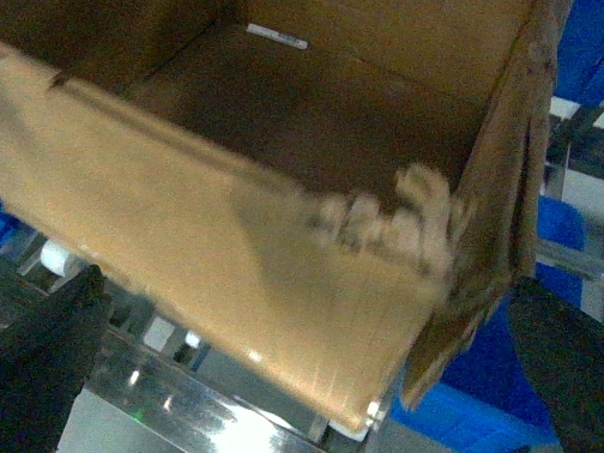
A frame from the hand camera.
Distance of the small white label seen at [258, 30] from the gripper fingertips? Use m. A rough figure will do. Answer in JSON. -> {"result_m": 0.43}
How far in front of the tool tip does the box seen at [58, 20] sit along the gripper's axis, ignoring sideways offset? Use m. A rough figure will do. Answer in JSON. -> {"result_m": 0.26}
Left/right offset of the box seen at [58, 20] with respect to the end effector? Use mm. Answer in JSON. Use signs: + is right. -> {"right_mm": -155}
